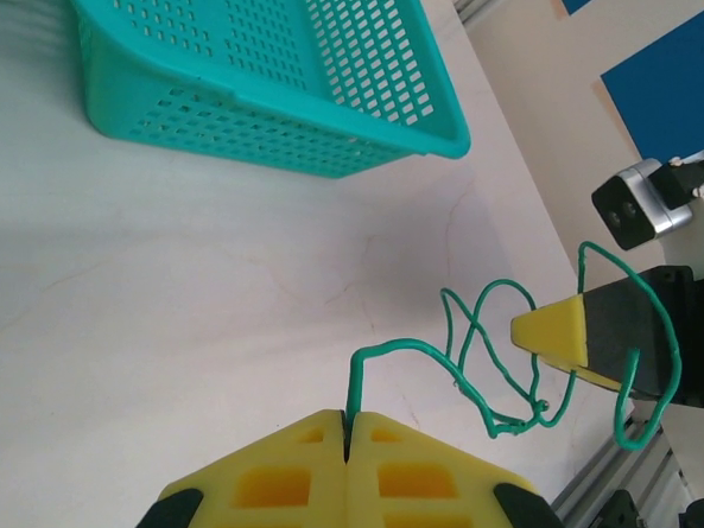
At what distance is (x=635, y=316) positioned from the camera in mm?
224

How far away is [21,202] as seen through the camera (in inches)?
8.63

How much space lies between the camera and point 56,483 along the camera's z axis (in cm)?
18.9

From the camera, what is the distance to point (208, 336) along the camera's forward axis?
259mm

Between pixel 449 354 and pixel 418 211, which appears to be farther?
pixel 418 211

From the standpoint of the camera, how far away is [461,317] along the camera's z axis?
434mm

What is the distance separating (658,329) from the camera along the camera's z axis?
223 mm

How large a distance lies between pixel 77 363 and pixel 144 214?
0.090 m

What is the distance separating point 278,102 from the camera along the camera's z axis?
212 millimetres

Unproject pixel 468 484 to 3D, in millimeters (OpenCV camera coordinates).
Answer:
(16, 31, 65)

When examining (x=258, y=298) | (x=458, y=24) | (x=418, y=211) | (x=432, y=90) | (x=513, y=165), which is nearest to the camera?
(x=258, y=298)

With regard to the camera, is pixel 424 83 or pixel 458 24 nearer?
pixel 424 83

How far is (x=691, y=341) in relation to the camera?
22.3cm

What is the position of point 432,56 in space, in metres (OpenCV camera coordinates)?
(0.061, -0.157, 0.353)

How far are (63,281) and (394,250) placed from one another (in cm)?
25.5

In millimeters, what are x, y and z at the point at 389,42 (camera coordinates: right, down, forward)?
(31, -180, 376)

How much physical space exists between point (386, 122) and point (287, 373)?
0.160 m

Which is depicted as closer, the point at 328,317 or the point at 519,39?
the point at 328,317

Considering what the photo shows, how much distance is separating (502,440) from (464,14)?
0.718 m

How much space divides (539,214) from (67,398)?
619 millimetres

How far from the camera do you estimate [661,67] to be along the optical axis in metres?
0.644

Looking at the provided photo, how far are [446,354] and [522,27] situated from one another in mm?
630

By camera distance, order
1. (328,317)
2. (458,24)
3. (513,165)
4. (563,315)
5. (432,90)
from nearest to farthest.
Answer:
(563,315), (328,317), (432,90), (513,165), (458,24)
